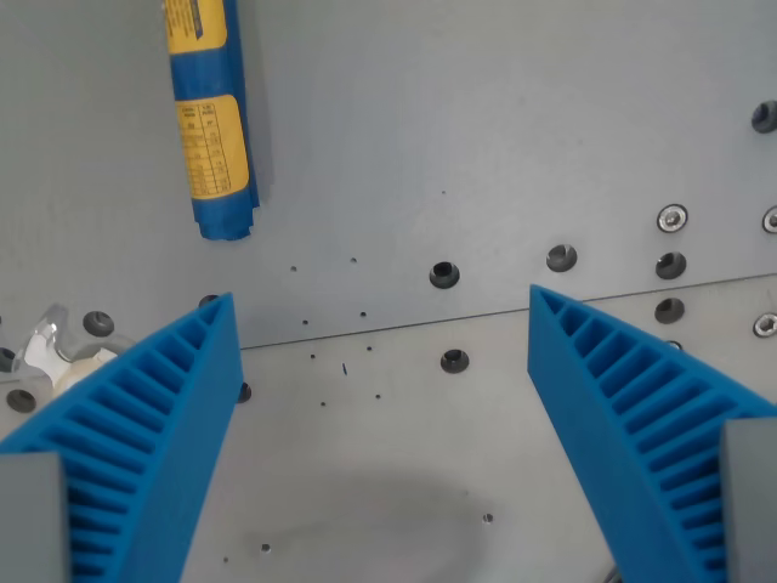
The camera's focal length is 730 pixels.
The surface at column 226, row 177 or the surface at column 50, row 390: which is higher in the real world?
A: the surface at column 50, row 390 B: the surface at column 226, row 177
B
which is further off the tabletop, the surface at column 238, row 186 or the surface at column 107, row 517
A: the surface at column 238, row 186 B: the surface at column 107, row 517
B
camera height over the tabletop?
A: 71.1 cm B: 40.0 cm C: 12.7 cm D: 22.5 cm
B
